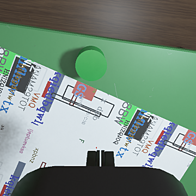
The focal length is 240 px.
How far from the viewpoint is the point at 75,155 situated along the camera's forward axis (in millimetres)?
334

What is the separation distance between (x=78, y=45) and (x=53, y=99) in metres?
0.07

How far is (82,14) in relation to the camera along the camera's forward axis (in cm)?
105.5

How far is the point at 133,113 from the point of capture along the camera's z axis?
1.041 ft

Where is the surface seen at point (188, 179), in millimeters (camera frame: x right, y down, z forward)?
(133, 120, 354)

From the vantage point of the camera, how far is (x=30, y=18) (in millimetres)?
1054

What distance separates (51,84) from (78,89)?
0.04 m

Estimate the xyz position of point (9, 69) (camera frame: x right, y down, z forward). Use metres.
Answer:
(-0.106, -0.034, 0.293)

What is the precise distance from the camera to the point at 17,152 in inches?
12.96

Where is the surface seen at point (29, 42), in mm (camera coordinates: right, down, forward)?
(-80, -66, 284)

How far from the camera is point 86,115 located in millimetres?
316

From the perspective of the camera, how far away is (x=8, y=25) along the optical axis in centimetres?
27.7

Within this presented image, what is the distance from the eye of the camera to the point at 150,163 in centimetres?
34.3

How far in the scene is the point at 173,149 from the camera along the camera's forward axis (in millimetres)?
337
